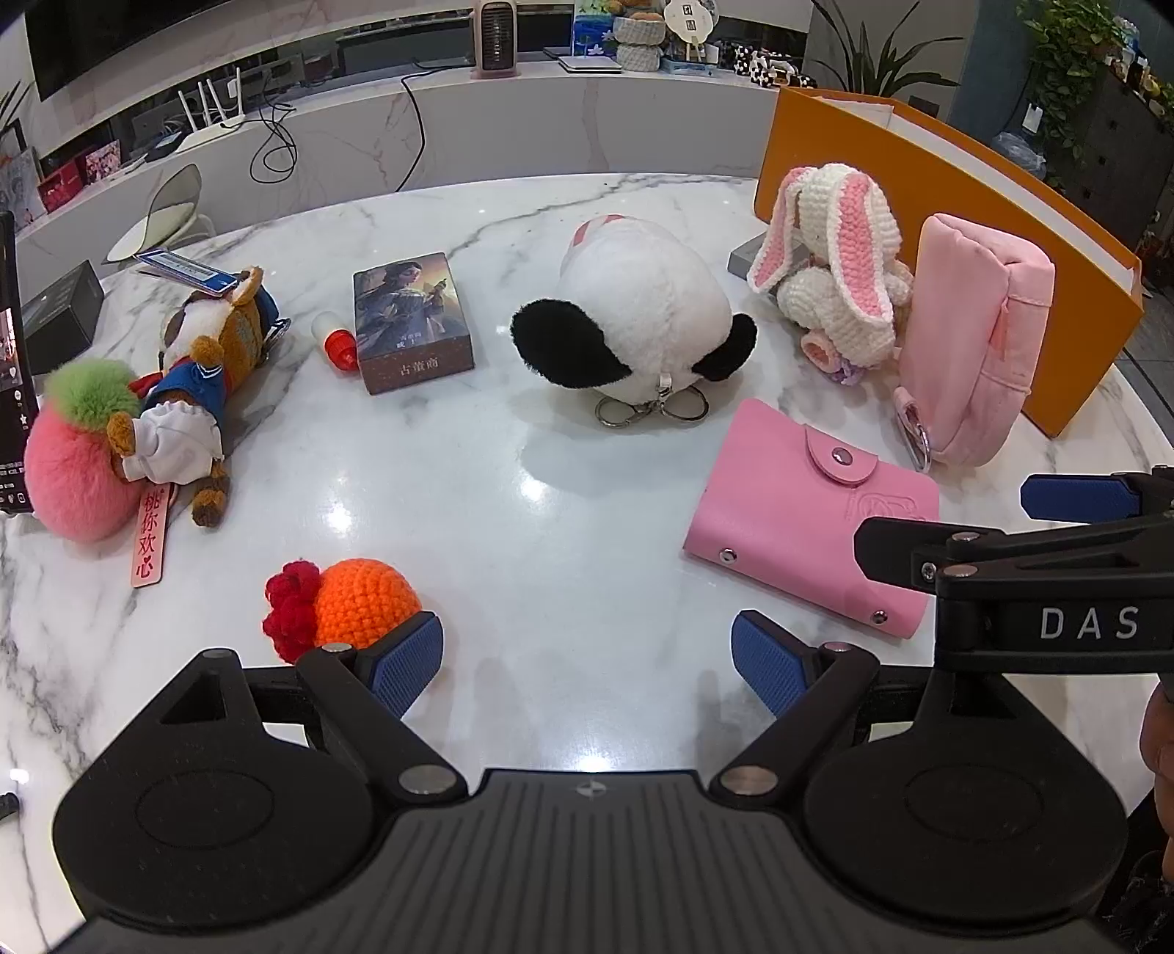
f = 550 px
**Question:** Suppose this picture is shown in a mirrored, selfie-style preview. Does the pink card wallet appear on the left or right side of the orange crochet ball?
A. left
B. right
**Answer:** A.

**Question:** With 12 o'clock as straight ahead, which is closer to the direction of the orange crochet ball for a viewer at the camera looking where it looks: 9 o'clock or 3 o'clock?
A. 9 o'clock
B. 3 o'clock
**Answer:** A.

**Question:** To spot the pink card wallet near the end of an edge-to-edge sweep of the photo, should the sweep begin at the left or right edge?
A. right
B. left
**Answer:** B.

